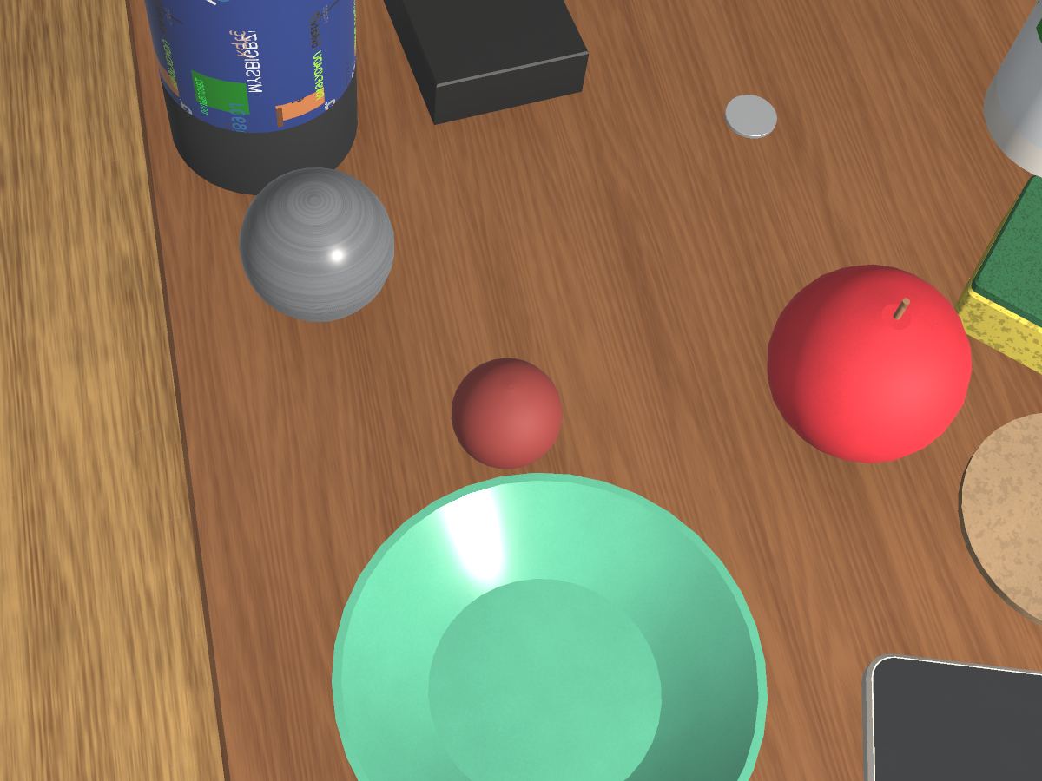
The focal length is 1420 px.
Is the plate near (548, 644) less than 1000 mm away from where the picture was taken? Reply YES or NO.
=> YES.
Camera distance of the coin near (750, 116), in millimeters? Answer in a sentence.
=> It's roughly 606 mm from the lens.
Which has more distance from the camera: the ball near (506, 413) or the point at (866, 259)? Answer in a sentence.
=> The point at (866, 259) is farther.
